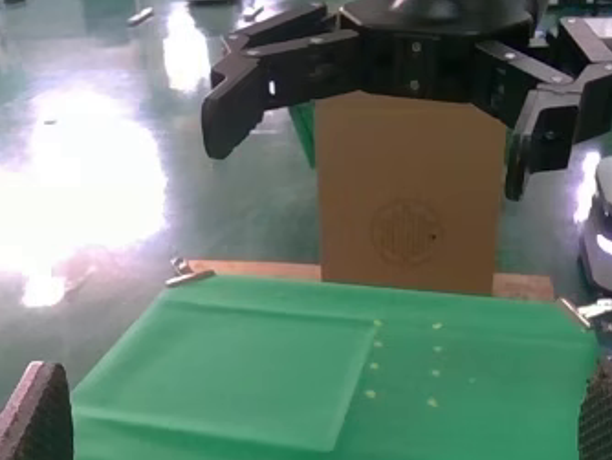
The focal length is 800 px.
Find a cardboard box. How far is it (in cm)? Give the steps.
Pixel: (409, 167)
Edge pixels: (319, 185), (503, 200)
Size in pixels = √((503 − 319)² + (200 − 185)²) = 185 px
Actual size ≈ 38.6 cm
Distance = focal length × actual size / size in pixels = 800 × 38.6 / 185 = 166.9 cm
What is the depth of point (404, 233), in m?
1.734
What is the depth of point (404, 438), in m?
0.848
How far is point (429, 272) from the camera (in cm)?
177.7
